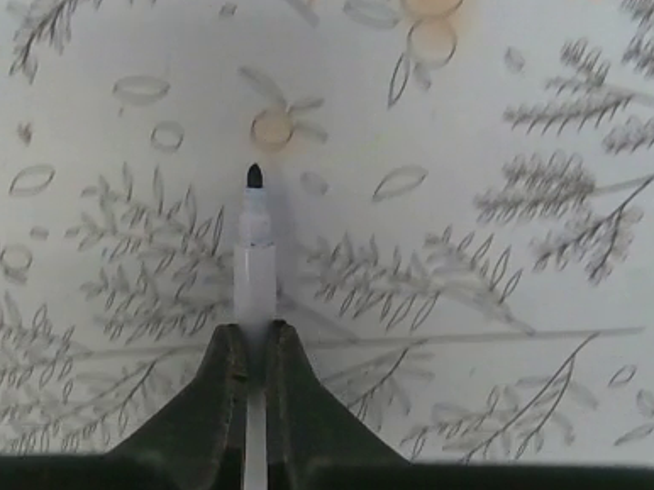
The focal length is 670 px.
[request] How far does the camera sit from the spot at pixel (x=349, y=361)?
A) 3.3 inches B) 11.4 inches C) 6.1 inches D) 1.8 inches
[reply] C
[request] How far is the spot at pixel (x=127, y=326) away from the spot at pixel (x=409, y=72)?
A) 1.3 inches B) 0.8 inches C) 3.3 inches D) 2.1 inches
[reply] C
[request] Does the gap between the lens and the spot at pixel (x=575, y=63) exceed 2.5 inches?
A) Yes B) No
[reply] A
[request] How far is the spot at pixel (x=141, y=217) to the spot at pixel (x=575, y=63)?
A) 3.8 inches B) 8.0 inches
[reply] A
